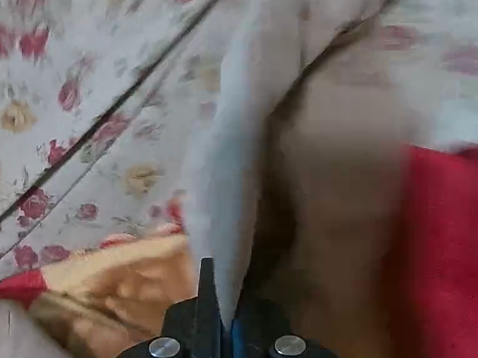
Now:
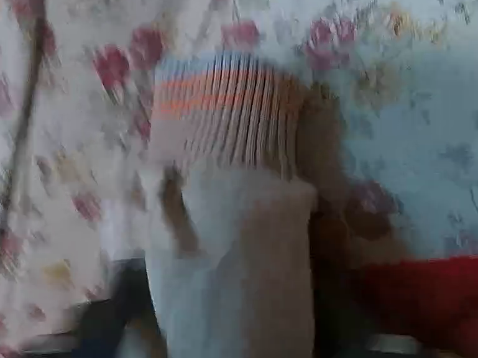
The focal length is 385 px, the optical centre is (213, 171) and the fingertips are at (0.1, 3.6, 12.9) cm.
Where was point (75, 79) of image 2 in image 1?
[260, 6]
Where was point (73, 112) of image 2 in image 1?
[245, 30]
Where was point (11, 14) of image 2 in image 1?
out of view
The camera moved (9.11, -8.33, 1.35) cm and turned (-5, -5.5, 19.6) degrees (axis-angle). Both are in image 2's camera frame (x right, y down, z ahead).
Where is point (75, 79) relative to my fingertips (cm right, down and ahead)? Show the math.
Match in image 1: (260, 6)
Lens distortion: large, but it has little effect on this depth
Corrected for the turn = (260, 6) rotated by (5, 5.5, -19.6) degrees = (233, -50)
Shift in x = 233 − 75 = 158 px
Pixels from centre = 233 − 213 = 20 px
Depth = (focal length × move right − pixels from centre × move ahead) / shift = (385 × 9.11 − 20 × 1.35) / 158 = (3507.35 − 27) / 158 = 3480.35 / 158 = 22.0 cm
Right of the camera ≈ -8.5 cm
Down from the camera ≈ -5.6 cm
From the fingertips = (right, down, depth) − fingertips = (-8.5, -5.6, 22.0) − (0.1, 3.6, 12.9) = (-8.6, -9.2, 9.1) cm
Between the fingers? no
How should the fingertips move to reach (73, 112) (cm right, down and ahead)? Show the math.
Match in image 1: (245, 30)
Lens distortion: small
Corrected for the turn = (245, 30) rotated by (5, 5.5, -19.6) degrees = (226, -19)
Shift in x = 226 − 73 = 153 px
Pixels from centre = 226 − 213 = 13 px
Depth = (focal length × move right − pixels from centre × move ahead) / shift = (385 × 9.11 − 13 × 1.35) / 153 = (3507.35 − 17.55) / 153 = 3489.8 / 153 = 22.8 cm
Right of the camera ≈ -8.8 cm
Down from the camera ≈ -3.8 cm
From the fingertips = (right, down, depth) − fingertips = (-8.8, -3.8, 22.8) − (0.1, 3.6, 12.9) = (-8.9, -7.4, 9.9) cm
Between the fingers? no
